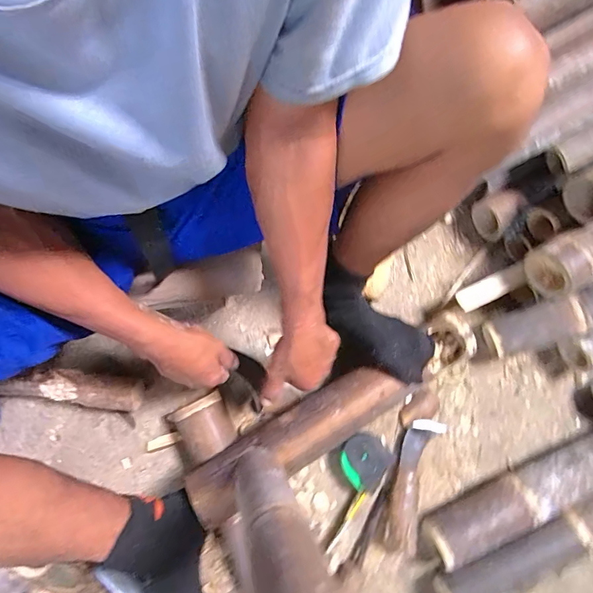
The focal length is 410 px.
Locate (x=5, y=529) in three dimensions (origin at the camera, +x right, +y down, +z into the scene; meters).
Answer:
(-0.294, 0.236, 0.415)

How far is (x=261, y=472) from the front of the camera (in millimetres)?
498

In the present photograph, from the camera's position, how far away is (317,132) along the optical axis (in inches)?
14.37

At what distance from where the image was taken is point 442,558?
1.915 ft

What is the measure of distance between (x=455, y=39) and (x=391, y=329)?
0.39 m

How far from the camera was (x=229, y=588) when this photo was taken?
62.8 cm

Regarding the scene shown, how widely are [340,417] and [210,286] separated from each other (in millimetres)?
268

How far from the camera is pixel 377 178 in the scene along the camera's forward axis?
0.48m

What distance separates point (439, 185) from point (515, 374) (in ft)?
1.46

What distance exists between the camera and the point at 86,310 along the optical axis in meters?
0.42

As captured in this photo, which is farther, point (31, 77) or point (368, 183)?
point (368, 183)

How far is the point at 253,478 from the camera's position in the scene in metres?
0.49

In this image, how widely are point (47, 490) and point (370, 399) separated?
419 mm

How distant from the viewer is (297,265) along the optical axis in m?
0.43

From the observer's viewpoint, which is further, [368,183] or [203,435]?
[203,435]

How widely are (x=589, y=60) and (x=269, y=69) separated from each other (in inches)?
25.49

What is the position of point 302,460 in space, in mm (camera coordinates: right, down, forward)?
(9, 229, 573)

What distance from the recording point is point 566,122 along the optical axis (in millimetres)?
596

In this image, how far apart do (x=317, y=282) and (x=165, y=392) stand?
1.224 ft

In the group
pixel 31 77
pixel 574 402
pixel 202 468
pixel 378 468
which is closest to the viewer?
pixel 31 77

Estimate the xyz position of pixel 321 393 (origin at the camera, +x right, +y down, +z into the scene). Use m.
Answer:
(0.038, 0.146, 0.618)

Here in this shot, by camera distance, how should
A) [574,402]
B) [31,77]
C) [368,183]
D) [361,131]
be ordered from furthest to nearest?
[574,402] → [368,183] → [361,131] → [31,77]

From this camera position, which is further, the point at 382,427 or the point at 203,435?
the point at 382,427
